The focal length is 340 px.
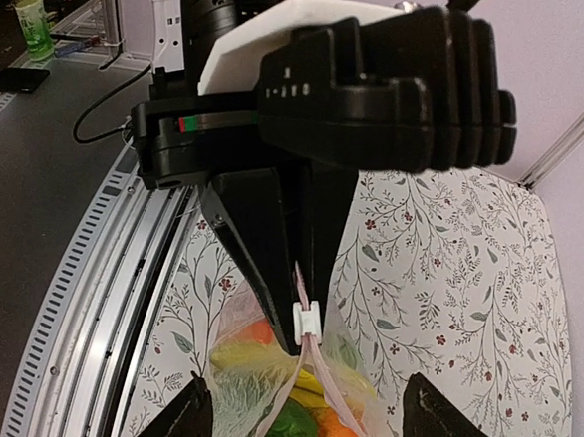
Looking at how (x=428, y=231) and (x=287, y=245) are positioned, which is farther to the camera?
(x=428, y=231)

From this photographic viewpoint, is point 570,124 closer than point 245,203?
No

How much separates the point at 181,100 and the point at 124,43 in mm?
699

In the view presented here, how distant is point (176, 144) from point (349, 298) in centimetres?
38.7

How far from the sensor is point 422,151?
0.136ft

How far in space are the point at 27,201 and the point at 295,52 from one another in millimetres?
545

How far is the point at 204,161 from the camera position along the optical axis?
0.338 feet

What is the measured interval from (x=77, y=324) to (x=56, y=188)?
0.220 meters

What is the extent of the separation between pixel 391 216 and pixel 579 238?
432mm

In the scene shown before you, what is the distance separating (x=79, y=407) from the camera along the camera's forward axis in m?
0.300

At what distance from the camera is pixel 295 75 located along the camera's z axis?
5.7 cm

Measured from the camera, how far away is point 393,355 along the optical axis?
412 millimetres

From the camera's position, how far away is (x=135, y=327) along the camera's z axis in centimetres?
37.0

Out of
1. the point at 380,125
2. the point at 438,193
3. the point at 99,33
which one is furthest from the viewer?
the point at 99,33

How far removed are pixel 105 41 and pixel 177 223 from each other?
54.0cm

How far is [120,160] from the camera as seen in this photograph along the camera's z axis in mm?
487

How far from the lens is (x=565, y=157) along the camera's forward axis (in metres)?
0.600

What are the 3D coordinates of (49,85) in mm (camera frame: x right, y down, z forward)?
(-510, -278, 548)

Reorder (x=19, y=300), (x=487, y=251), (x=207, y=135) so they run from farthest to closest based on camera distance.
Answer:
(x=487, y=251), (x=19, y=300), (x=207, y=135)

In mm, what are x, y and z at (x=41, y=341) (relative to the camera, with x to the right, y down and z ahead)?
(-314, 153, 325)

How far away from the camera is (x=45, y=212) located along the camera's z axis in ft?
1.360

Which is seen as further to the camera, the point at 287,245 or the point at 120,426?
the point at 120,426

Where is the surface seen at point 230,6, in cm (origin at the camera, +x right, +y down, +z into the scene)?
(-2.6, -8.9, 12.3)
